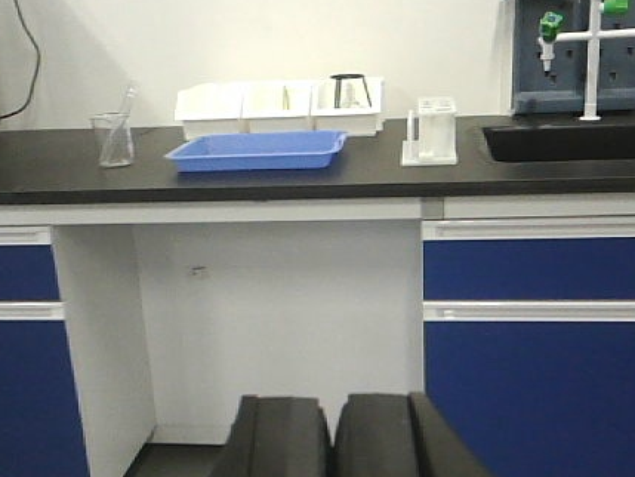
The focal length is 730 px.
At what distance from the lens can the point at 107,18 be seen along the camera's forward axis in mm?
1932

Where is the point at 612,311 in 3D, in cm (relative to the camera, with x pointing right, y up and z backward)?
(48.8, -12.2, -120.8)

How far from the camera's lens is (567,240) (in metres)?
1.185

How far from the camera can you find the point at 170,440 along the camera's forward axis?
1.836 meters

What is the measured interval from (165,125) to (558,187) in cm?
117.3

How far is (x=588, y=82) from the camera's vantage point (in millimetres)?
1637

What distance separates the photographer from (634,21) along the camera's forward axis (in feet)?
5.577

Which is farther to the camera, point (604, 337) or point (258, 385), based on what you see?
point (258, 385)

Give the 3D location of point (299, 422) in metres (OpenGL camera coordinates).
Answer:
(-0.002, -0.026, -0.101)

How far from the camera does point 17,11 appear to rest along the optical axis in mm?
1949

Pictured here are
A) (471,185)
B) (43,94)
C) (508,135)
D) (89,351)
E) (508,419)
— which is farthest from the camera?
(43,94)

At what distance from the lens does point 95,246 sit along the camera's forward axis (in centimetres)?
149.5

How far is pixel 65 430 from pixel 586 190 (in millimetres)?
1062

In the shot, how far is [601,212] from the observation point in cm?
115.5

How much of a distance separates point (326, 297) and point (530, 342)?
542 mm

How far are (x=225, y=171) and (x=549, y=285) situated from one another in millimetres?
601

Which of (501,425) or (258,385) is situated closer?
(501,425)

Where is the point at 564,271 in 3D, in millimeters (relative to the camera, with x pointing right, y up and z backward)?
(407, -56, -1201)

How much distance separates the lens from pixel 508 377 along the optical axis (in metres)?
1.269

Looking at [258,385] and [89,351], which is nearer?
[89,351]

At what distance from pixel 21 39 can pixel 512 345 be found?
1507 mm

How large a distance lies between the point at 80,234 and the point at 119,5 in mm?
768

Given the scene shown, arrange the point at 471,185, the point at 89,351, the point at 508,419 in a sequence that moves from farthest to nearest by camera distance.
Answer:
1. the point at 89,351
2. the point at 508,419
3. the point at 471,185
